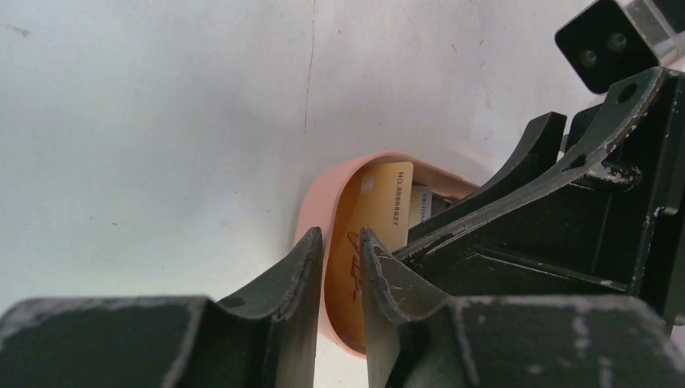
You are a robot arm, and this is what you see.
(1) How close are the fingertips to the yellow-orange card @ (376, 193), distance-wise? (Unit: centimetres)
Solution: 4.3 centimetres.
